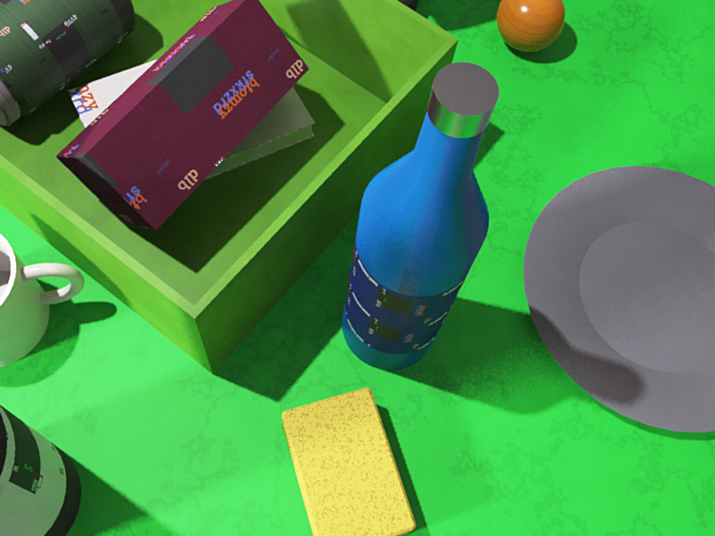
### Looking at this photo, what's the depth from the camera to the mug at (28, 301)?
21.4 inches

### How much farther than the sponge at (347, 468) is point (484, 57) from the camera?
8.4 inches

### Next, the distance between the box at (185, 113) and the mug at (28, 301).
7.0 inches

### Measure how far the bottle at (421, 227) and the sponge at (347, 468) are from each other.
8.1 inches

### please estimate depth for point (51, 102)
26.4 inches

